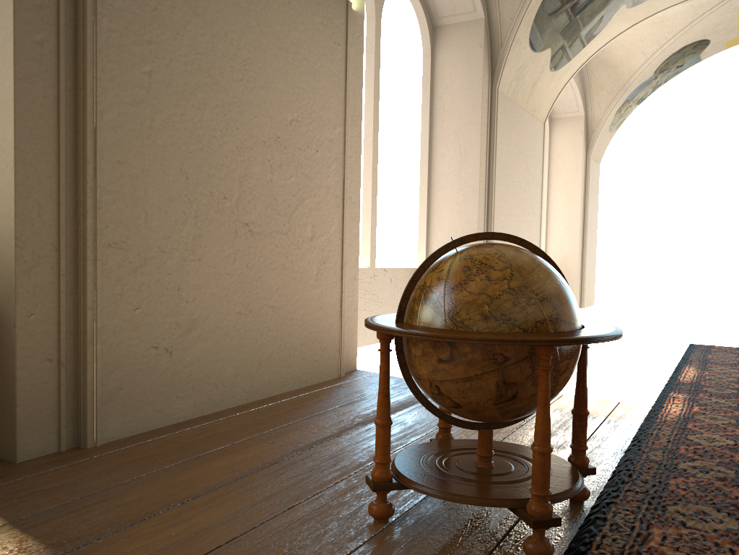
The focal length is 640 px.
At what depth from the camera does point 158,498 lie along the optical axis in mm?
3383

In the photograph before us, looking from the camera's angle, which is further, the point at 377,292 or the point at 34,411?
the point at 377,292

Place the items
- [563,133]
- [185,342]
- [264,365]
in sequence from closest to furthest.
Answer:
[185,342] → [264,365] → [563,133]

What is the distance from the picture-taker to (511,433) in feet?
15.9

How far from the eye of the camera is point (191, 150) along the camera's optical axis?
4.91 m

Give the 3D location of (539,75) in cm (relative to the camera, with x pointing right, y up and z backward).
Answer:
(323, 408, -1216)

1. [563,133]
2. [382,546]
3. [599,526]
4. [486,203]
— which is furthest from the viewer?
[563,133]

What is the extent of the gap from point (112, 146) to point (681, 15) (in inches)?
576

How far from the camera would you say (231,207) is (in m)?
5.32

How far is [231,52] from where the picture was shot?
5236 mm

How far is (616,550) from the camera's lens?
9.33 ft

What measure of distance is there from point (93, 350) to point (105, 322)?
0.66ft

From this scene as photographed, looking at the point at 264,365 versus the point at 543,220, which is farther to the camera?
the point at 543,220

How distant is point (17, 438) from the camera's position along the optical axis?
12.8 ft

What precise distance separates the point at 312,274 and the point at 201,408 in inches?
72.7

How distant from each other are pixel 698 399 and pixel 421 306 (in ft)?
14.0

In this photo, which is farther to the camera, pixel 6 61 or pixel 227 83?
pixel 227 83

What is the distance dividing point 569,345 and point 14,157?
131 inches

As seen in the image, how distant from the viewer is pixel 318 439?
456 centimetres

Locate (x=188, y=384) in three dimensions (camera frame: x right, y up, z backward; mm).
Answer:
(-1410, -731, -4991)

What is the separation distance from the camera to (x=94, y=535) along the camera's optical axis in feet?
9.63

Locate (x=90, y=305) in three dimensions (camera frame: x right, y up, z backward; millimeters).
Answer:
(-1831, -98, -4199)

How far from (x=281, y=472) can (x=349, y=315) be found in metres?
3.47
